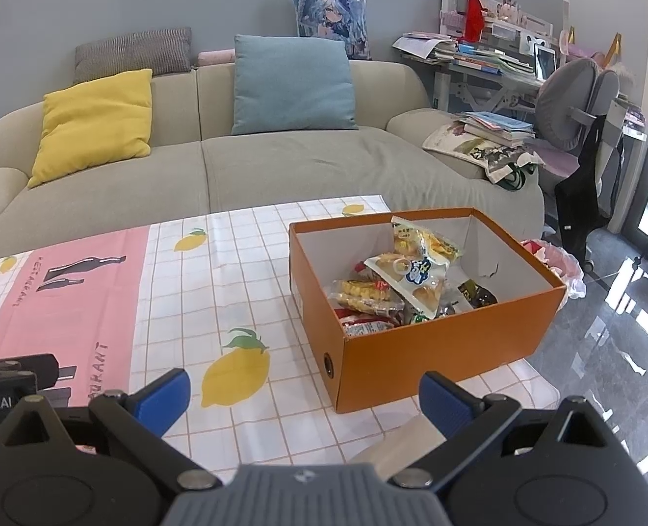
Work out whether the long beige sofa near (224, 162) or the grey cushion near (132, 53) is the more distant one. The grey cushion is more distant.
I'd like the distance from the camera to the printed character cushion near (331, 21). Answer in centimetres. Estimated at 130.6 cm.
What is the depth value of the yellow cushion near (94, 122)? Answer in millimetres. Maybe 990 mm.
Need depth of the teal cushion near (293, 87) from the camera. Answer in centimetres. The depth is 120.5 cm.
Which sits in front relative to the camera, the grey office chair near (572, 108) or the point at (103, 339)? The point at (103, 339), by the look of it.
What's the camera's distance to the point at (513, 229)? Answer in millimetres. About 1033 mm from the camera.
